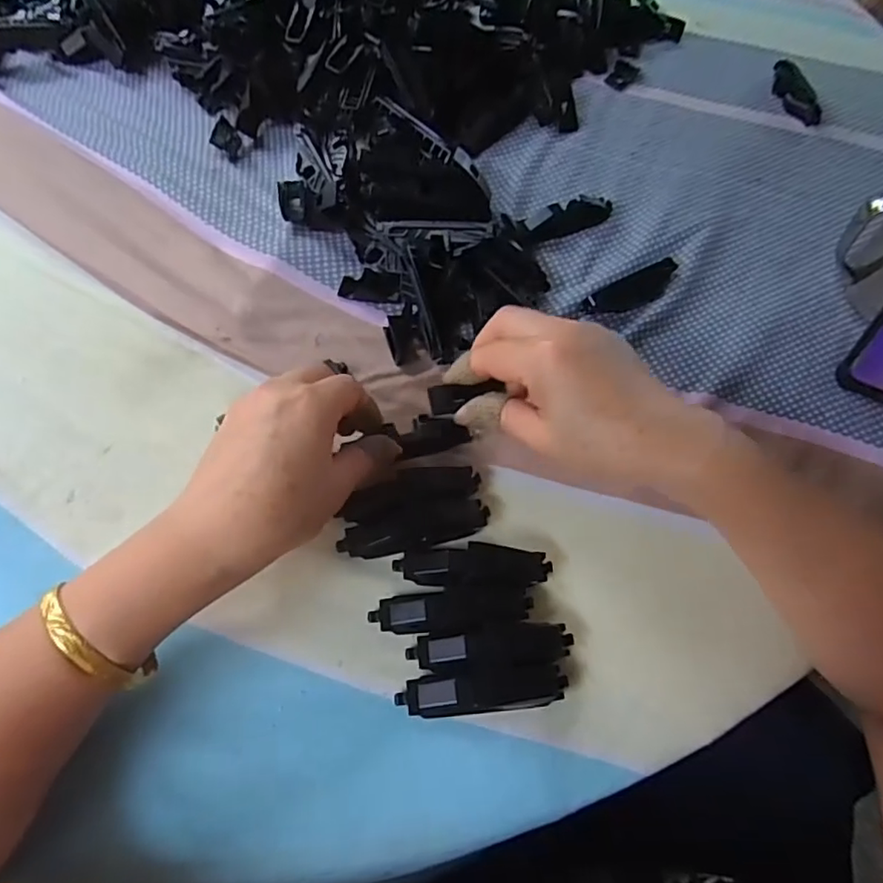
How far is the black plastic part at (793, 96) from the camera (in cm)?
51.7
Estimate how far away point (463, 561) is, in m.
0.296
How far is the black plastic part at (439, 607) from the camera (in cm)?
29.6
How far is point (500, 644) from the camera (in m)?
0.284
